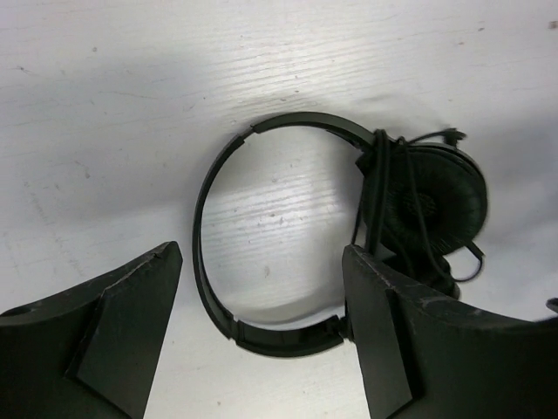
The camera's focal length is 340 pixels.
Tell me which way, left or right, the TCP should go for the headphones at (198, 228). left
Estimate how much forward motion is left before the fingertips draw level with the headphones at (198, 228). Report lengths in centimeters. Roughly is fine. approximately 4 cm
